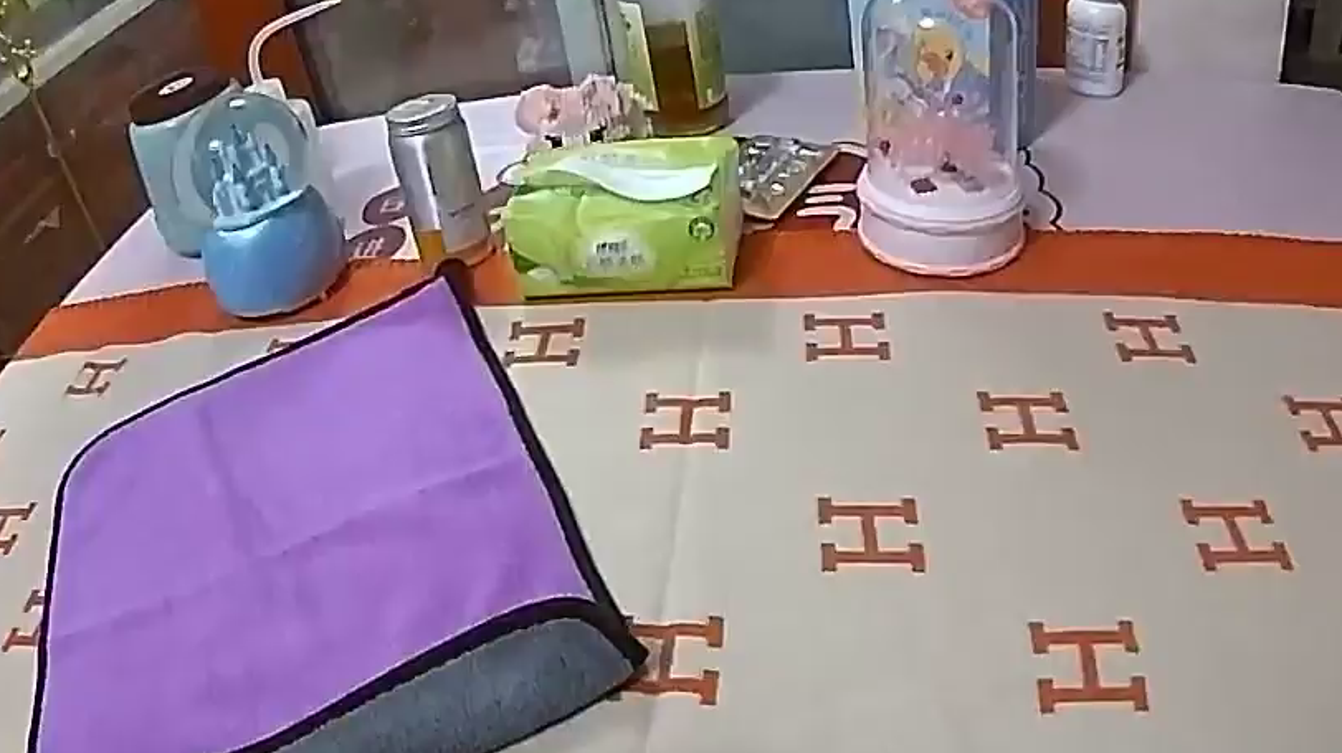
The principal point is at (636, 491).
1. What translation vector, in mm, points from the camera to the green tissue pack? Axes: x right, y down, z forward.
0, -176, 566
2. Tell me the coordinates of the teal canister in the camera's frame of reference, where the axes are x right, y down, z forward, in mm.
-380, -314, 681
